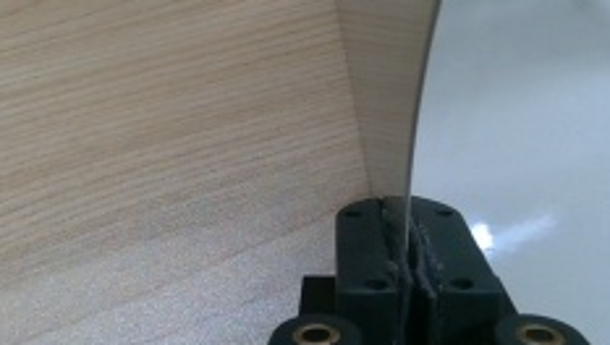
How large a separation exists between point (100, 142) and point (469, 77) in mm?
92

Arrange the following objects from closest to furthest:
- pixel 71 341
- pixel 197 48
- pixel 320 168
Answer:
pixel 71 341 → pixel 320 168 → pixel 197 48

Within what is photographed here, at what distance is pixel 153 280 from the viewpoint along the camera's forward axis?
0.115m

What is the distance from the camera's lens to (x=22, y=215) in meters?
0.124

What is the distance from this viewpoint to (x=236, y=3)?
0.165 m

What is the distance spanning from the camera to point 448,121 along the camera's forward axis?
0.138 m

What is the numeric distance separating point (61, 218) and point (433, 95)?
0.091m

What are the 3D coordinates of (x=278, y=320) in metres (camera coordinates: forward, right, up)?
(0.109, -0.005, -0.029)

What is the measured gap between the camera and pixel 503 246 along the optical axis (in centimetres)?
11.8

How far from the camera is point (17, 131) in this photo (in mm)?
138

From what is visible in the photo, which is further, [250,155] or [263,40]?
[263,40]

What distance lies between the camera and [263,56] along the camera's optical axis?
152mm

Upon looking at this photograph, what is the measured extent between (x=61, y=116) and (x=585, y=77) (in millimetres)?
132

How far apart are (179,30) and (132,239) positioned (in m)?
0.065

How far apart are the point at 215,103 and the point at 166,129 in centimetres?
1.4

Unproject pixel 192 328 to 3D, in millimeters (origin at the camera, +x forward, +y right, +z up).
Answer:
(109, -22, -30)

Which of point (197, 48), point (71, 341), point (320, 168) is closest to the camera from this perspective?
point (71, 341)

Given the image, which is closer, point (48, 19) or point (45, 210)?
point (45, 210)

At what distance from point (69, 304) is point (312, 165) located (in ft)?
0.191

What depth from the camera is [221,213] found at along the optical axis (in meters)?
0.124

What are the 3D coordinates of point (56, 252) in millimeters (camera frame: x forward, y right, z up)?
(119, -51, -17)

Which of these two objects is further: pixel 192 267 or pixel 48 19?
pixel 48 19

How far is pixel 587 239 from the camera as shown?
4.65 inches
